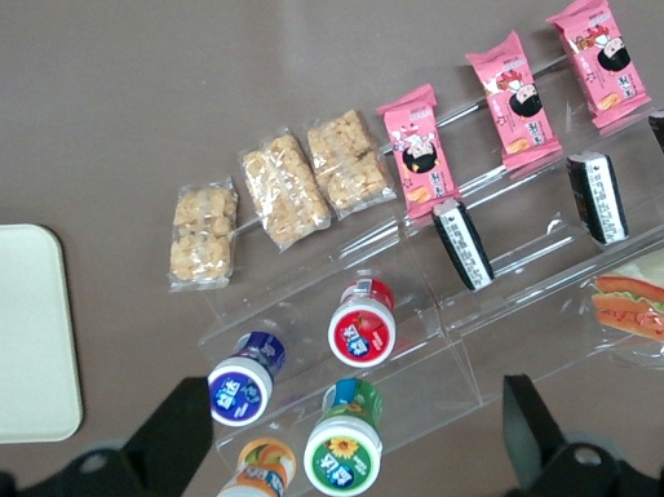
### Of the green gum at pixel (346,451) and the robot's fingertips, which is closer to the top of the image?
the robot's fingertips

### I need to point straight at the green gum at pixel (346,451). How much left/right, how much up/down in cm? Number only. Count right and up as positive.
-2.4, -14.3

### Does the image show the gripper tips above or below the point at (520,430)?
above

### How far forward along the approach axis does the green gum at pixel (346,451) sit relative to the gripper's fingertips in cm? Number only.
18.1

